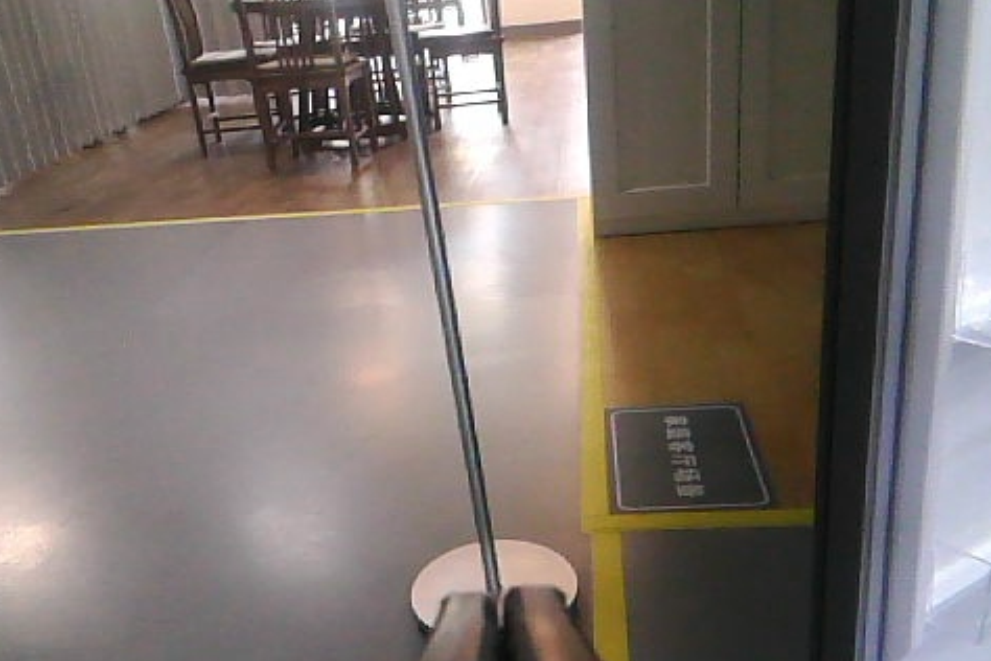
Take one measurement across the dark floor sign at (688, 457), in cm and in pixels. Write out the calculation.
True size ~ 29.0 cm
Edge pixels: (611, 460), (758, 455)
Size in pixels = sqrt((758 - 611)**2 + (460 - 455)**2) = 147 px
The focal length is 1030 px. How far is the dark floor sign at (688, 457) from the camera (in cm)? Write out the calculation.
Depth = focal length * true size / size in pixels = 1030 * 29.0 / 147 = 203.2 cm
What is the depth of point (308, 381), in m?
2.653
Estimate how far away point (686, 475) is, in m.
2.015
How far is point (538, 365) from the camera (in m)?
2.595
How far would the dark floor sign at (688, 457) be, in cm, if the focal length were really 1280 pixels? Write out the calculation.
Depth = focal length * true size / size in pixels = 1280 * 29.0 / 147 = 252.5 cm
